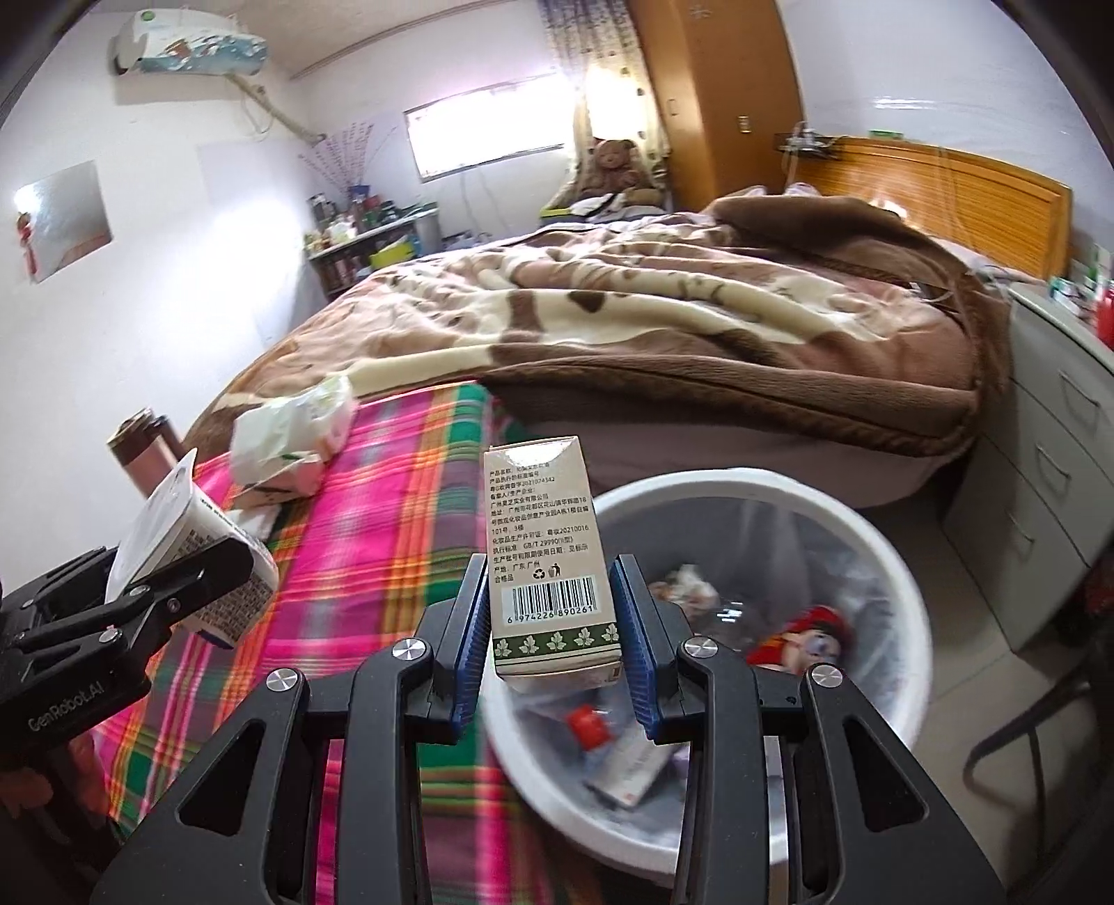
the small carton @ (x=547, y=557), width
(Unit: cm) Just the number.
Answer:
2.9
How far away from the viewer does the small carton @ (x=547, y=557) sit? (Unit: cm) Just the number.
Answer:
10.6
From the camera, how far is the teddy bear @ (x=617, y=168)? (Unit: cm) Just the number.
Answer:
200.3
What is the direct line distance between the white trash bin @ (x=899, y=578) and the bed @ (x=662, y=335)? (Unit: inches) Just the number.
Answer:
18.8
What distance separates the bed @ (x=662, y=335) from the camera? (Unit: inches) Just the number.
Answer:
22.9
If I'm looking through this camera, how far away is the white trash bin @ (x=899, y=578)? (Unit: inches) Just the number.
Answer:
6.8
